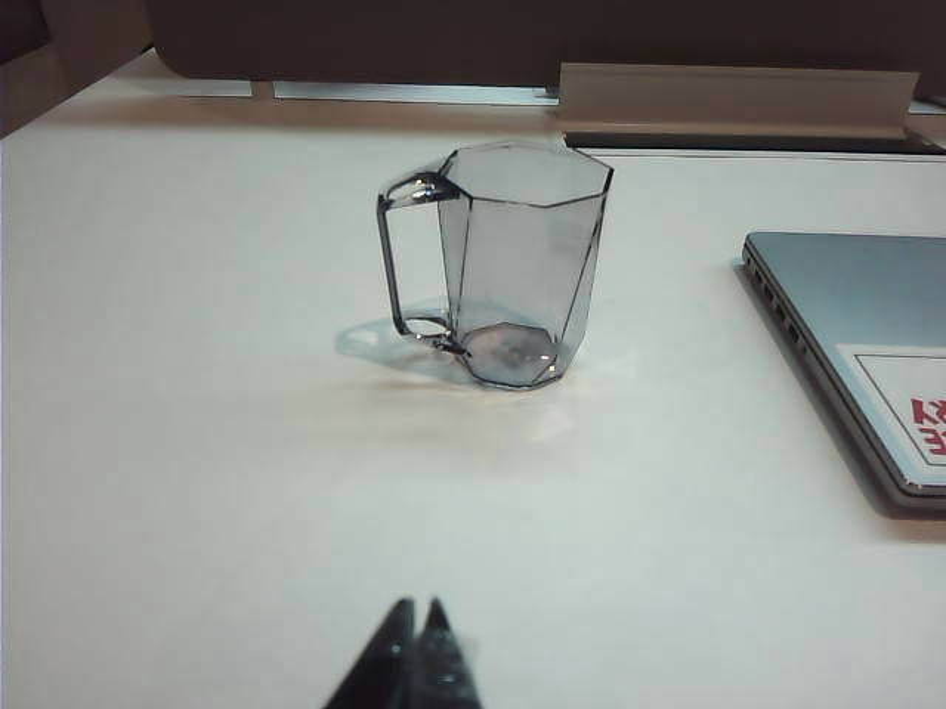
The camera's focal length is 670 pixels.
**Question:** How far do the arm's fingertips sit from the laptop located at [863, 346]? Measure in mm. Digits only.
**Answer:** 320

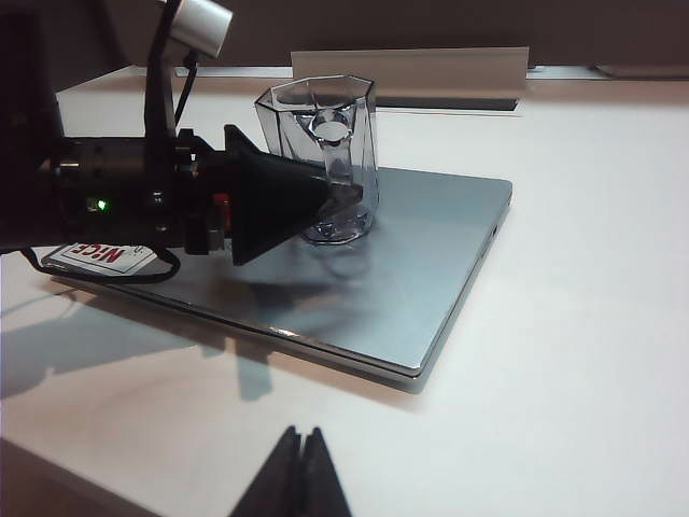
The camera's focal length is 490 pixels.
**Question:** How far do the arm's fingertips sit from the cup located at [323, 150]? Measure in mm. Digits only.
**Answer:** 229

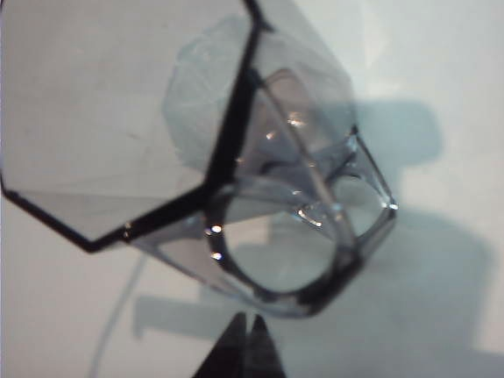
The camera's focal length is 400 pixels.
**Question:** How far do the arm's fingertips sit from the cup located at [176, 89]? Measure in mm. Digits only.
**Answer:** 151

